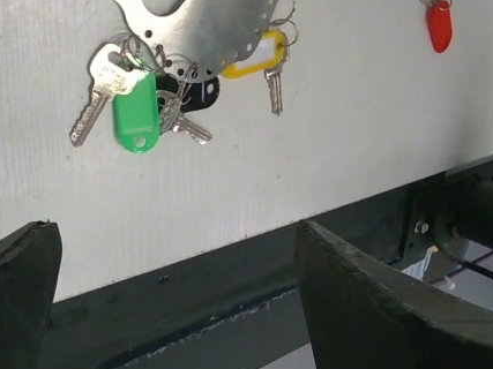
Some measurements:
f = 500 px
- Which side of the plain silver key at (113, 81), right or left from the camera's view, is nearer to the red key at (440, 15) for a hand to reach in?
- right
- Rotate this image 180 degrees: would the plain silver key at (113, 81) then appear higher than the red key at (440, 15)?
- yes
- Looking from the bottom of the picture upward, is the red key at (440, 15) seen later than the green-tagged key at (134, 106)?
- yes
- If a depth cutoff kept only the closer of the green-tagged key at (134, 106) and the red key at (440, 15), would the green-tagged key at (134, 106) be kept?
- yes
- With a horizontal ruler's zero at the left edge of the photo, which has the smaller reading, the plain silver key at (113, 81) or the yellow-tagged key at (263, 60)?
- the plain silver key
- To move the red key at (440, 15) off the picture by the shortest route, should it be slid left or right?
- right
